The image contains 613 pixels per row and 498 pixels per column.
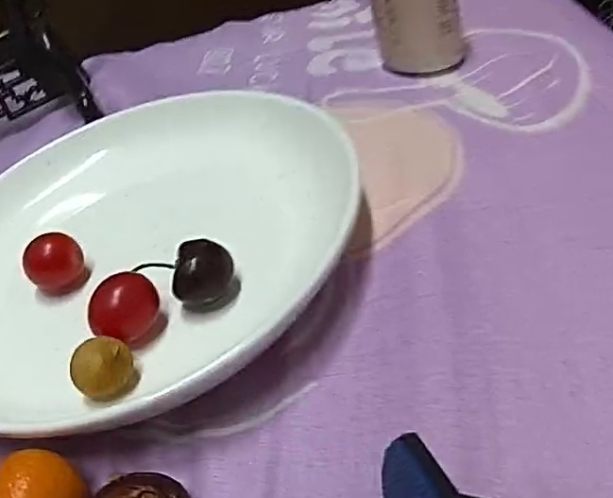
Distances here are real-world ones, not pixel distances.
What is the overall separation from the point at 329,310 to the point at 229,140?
0.492 feet

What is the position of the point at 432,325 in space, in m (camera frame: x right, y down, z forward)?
(0.050, 0.029, 0.225)

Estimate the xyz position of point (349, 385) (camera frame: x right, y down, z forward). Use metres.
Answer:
(0.017, 0.050, 0.214)

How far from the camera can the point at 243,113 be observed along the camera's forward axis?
34.8 cm

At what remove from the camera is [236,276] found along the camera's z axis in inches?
10.57

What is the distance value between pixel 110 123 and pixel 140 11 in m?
0.83

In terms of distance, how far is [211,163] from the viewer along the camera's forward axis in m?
0.35

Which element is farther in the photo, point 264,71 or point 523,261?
point 264,71

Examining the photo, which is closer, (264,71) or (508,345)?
(508,345)

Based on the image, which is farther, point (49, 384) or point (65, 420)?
point (49, 384)

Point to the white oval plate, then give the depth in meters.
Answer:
[285,143], 0.325 meters

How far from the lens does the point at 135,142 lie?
1.213ft

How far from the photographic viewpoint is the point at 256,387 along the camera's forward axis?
0.22 m

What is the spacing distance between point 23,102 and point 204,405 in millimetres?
409

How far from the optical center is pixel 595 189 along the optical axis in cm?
26.2

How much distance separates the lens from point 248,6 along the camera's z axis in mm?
1070

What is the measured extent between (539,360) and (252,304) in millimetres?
123

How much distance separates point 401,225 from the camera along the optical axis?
274mm
